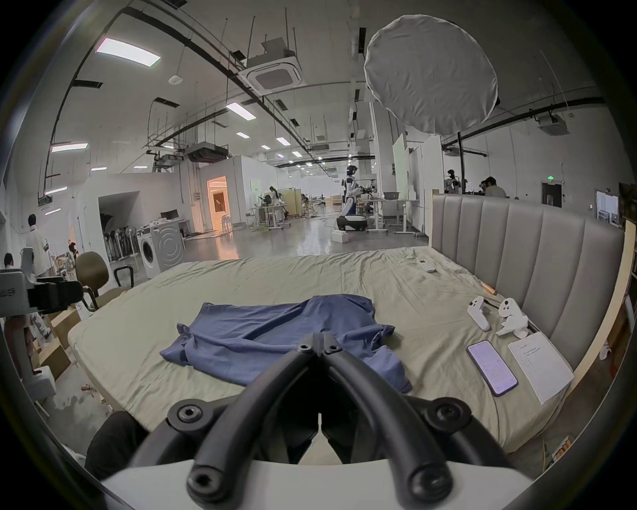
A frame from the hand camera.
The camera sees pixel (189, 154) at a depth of 5246 mm.
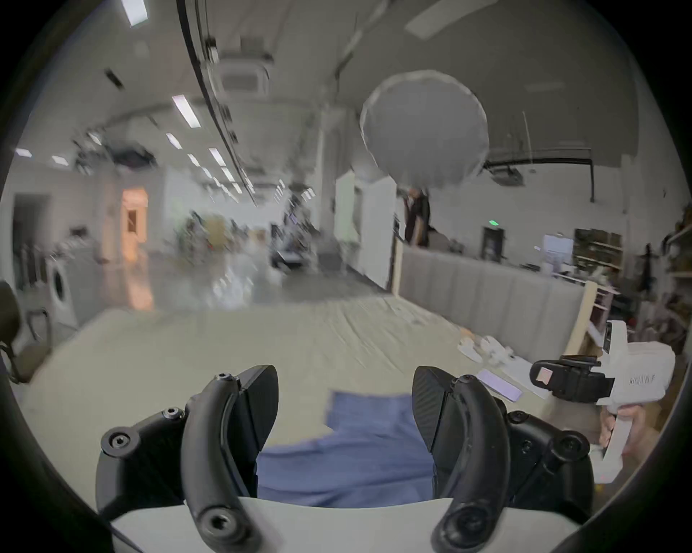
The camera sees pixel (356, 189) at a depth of 4401 mm.
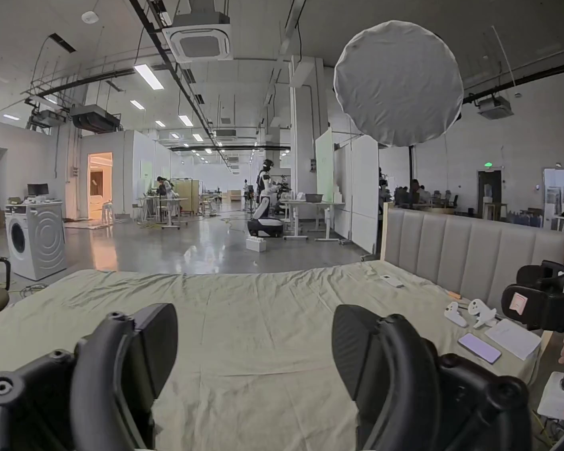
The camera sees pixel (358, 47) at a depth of 1005 mm.
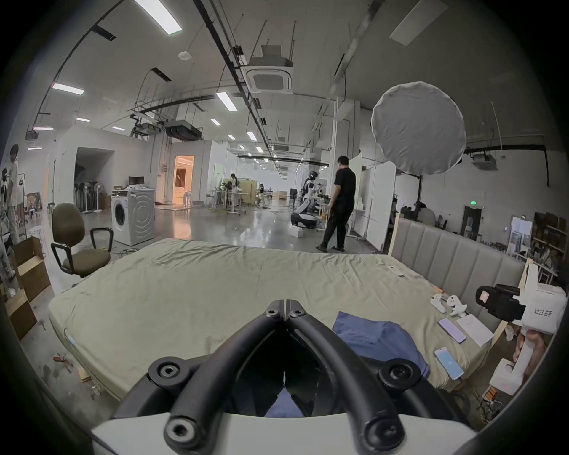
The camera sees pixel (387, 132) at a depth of 1106 mm.
